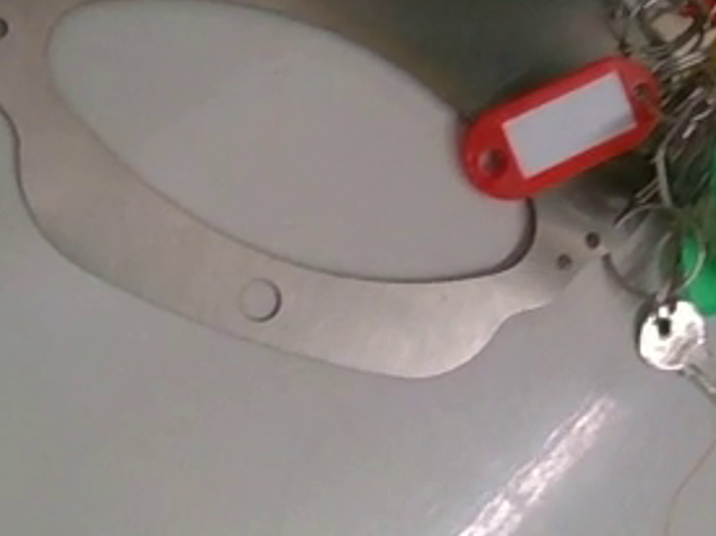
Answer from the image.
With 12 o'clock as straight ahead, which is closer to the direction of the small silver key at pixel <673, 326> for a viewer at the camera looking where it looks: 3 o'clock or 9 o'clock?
3 o'clock

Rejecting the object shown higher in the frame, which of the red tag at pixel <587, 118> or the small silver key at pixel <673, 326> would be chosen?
the small silver key

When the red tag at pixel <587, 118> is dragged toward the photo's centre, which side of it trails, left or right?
right

